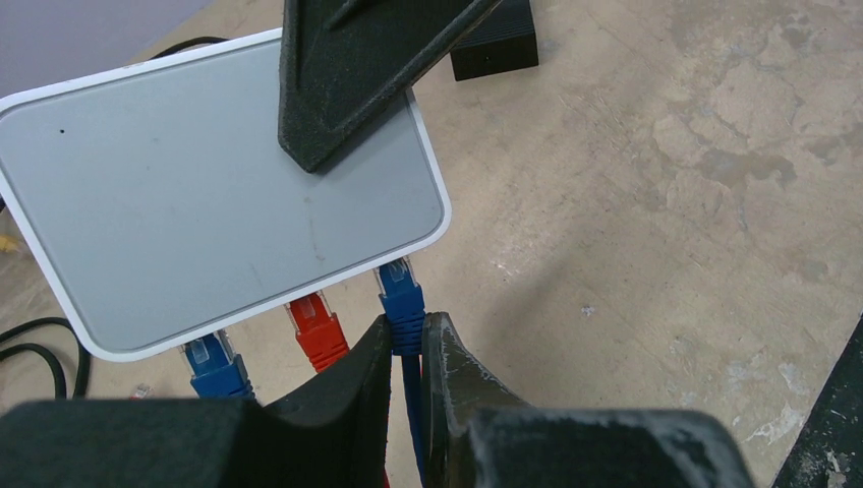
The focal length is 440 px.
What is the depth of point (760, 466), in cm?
17.7
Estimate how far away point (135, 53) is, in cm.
53.1
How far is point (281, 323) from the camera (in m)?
0.268
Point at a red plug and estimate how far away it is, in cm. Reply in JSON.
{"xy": [322, 341], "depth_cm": 13.5}
